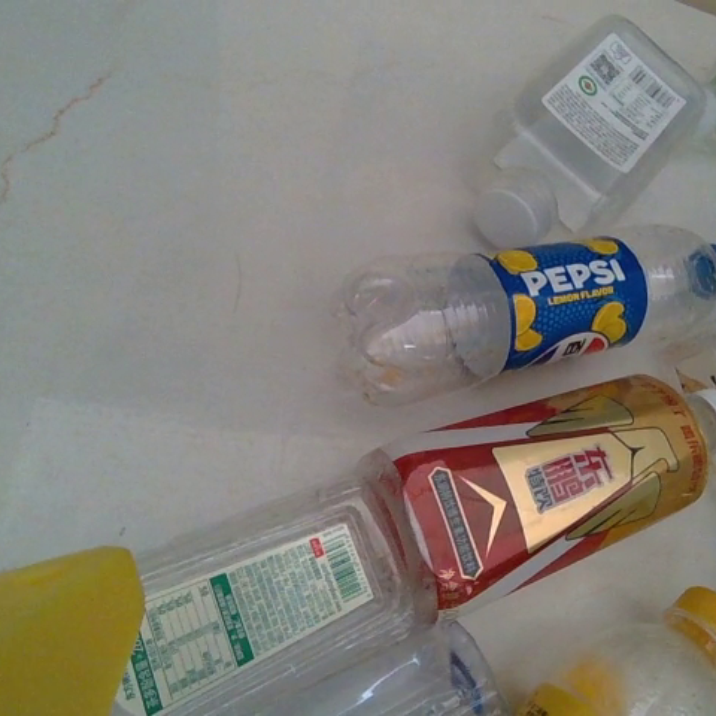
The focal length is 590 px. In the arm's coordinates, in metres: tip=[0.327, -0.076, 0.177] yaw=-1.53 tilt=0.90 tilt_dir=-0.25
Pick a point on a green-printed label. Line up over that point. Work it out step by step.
Green-printed label: pixel (251, 604)
Where the gripper would land: (322, 591)
Offset right in the image ≈ -0.021 m
Offset up in the image ≈ -0.004 m
Image right, in the arm's axes = (cos(yaw), sin(yaw)) = (cos(-1.53), sin(-1.53)) = (0.041, -0.999)
Image up, in the arm's axes = (-sin(yaw), cos(yaw)) = (0.999, 0.041)
Move = offset right × image right + offset up × image up = -0.021 × (0.041, -0.999) + (-0.004) × (0.999, 0.041) = (-0.005, 0.021) m
Target = tip + move = (0.327, -0.076) + (-0.005, 0.021) = (0.322, -0.055) m
Distance to move = √((-0.005)² + 0.021²) = 0.022 m
Lined up before the move (within 0.02 m)? 0.022 ≥ 0.02, so no
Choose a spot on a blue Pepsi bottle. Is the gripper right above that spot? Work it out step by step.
Blue Pepsi bottle: pixel (542, 306)
Where the gripper would land: (322, 591)
Offset right in the image ≈ 0.087 m
Offset up in the image ≈ 0.113 m
Image right, in the arm's axes = (cos(yaw), sin(yaw)) = (cos(-1.53), sin(-1.53)) = (0.041, -0.999)
Image up, in the arm's axes = (-sin(yaw), cos(yaw)) = (0.999, 0.041)
Move = offset right × image right + offset up × image up = 0.087 × (0.041, -0.999) + 0.113 × (0.999, 0.041) = (0.116, -0.082) m
Target = tip + move = (0.327, -0.076) + (0.116, -0.082) = (0.443, -0.158) m
Distance to move = √(0.116² + (-0.082)²) = 0.142 m
Lined up (within 0.02 m)? 0.142 ≥ 0.02, so no
